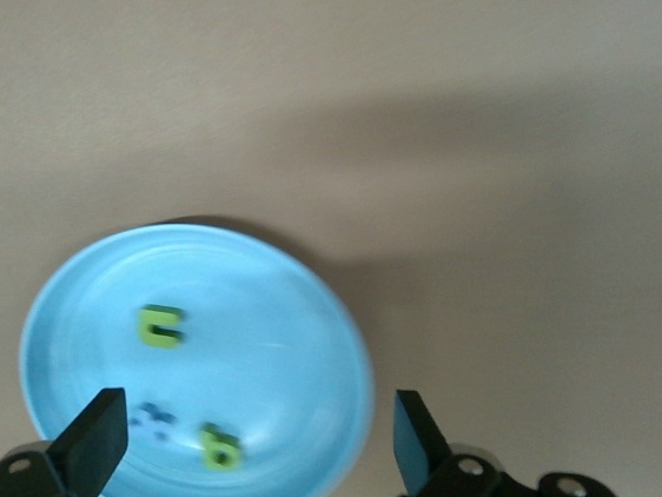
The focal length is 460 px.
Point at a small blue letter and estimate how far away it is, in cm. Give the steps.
Position in the image: (152, 422)
Edges: (136, 413), (169, 434)
Span in pixels = √((169 − 136)² + (434 − 413)²) = 39 px
Actual span ≈ 2.5 cm
Depth = focal length × actual span / span in pixels = 460 × 2.5 / 39 = 29.5 cm
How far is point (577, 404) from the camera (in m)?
0.27
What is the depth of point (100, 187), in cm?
25.5
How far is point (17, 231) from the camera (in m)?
0.27
